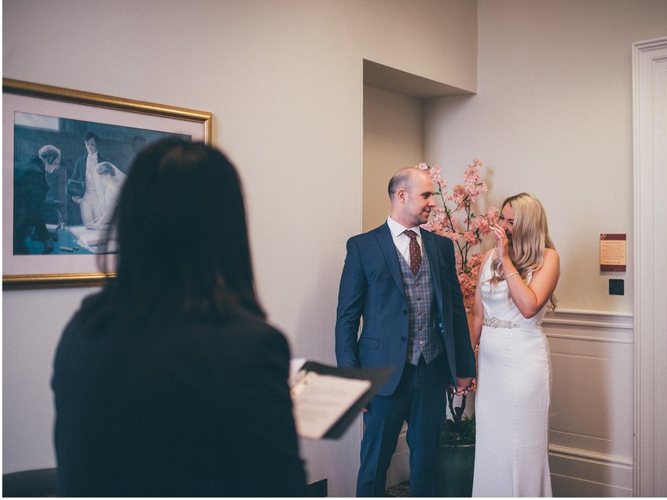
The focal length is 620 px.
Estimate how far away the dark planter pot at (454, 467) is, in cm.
326.8
